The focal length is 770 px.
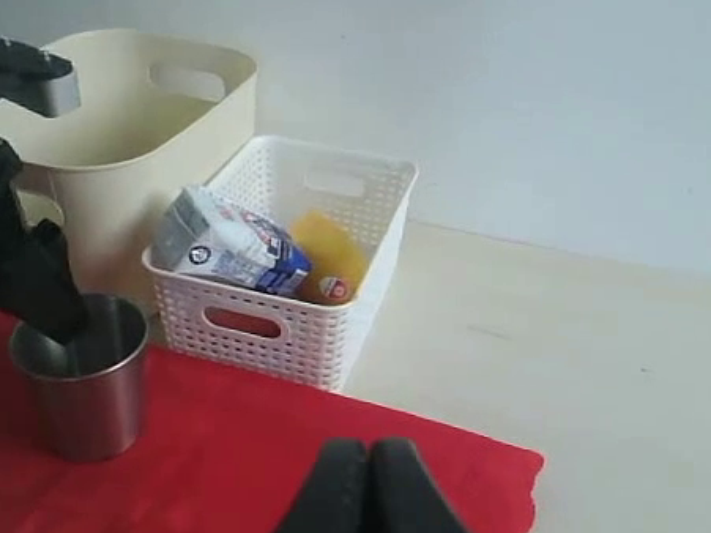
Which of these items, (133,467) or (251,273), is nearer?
(133,467)

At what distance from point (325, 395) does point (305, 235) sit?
0.519ft

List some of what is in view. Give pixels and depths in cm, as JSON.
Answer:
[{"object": "cream bin", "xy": [177, 153], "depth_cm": 54.3}]

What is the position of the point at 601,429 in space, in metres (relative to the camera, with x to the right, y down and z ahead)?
(0.167, 0.111, 0.528)

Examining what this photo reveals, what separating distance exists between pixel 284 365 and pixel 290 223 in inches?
8.14

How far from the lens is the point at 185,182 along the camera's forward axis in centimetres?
56.8

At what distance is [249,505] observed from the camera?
0.453 metres

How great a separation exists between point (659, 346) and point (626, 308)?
0.158 feet

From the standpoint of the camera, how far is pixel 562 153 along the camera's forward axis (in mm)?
657

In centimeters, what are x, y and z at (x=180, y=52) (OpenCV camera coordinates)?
(-15.6, -19.0, 70.0)

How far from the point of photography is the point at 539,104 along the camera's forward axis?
0.638 m

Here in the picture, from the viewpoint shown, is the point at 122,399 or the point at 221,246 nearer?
the point at 122,399

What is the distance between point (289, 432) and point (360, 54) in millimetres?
333

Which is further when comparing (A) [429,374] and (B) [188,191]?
(A) [429,374]

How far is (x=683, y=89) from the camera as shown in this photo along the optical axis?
59.6cm

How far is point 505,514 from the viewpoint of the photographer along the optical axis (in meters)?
0.454

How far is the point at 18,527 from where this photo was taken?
1.431 ft

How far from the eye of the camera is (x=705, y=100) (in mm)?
596
